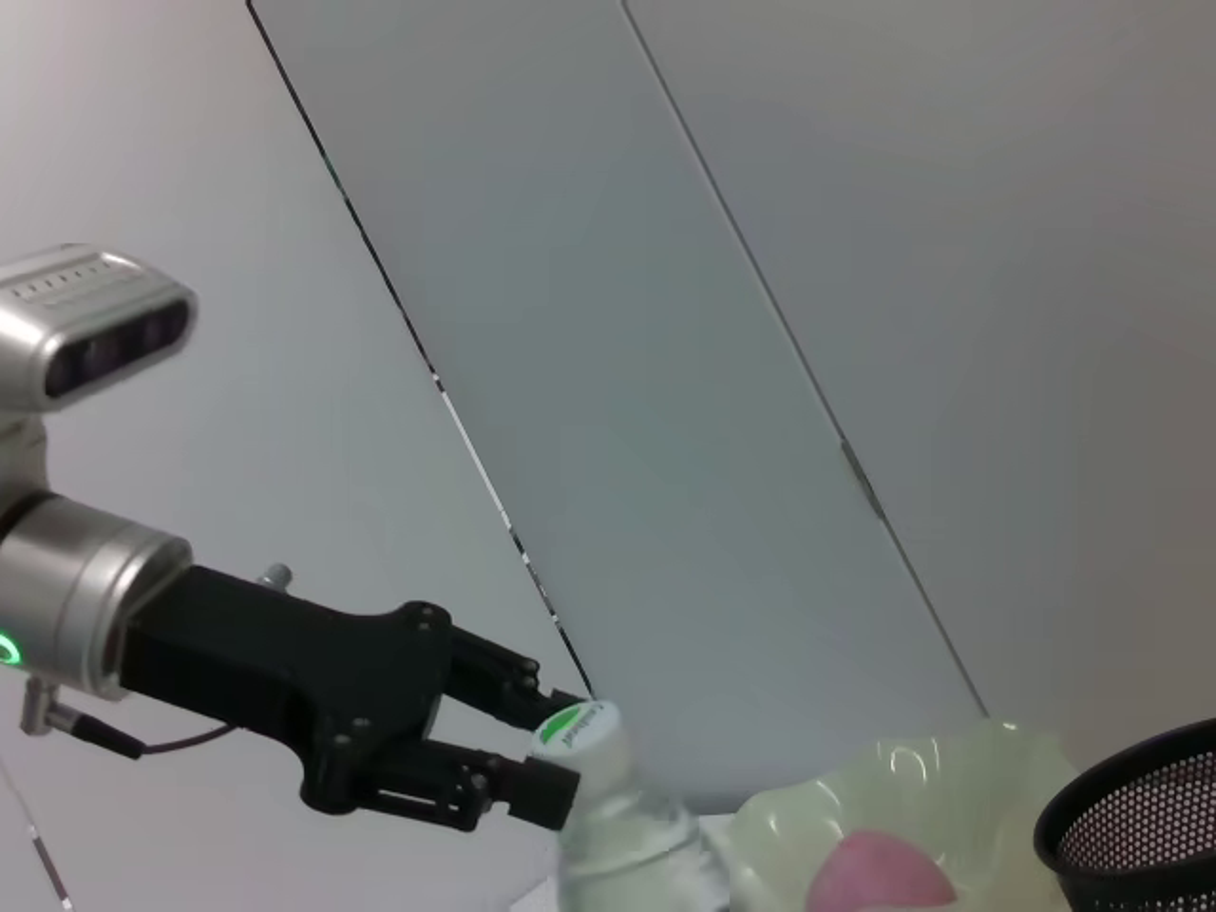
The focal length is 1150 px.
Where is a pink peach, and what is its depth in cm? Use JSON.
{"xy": [878, 878], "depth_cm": 48.6}
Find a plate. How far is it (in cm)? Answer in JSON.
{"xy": [950, 789], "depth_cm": 57.3}
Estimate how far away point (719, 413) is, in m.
0.699
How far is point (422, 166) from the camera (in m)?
0.855
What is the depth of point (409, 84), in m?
0.828
